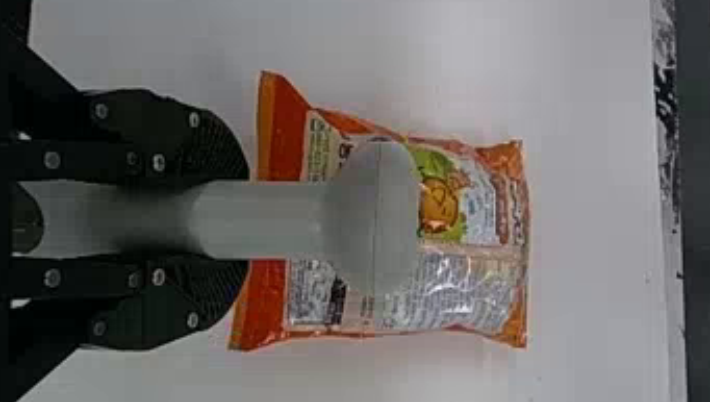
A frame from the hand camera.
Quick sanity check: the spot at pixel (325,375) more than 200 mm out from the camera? Yes.
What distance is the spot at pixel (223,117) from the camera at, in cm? 30.6 cm.
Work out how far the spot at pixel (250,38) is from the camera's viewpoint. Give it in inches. 12.6 in.
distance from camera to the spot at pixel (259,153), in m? 0.287 m.
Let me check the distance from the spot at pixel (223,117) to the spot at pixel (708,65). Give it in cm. 247.4 cm.
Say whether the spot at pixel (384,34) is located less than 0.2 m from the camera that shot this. No.
